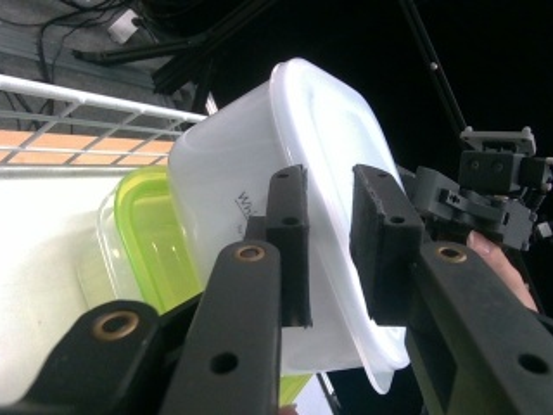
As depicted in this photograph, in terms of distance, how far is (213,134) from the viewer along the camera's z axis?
5.20 inches

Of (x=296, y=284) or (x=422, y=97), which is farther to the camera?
(x=422, y=97)

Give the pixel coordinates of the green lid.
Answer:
[152,242]

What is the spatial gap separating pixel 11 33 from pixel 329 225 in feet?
4.861

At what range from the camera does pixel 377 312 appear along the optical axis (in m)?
0.082

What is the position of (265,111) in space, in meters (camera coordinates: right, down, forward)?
(-0.003, -0.030, 0.117)

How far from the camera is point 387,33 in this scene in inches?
45.21

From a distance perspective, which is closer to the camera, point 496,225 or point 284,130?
point 284,130

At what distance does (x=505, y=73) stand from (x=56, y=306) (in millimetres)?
1211

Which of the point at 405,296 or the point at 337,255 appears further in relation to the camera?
the point at 337,255

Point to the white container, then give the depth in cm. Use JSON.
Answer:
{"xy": [234, 173], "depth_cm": 12.7}

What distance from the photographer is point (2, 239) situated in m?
0.146

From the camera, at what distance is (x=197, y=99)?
1.548 m

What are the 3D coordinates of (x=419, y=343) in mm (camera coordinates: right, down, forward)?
(29, 27, 73)

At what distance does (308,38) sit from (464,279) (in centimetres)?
135.7

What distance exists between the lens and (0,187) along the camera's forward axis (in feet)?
0.498

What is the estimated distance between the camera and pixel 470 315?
5.1cm

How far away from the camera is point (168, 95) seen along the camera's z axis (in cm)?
163.5

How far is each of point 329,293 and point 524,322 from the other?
6.5cm
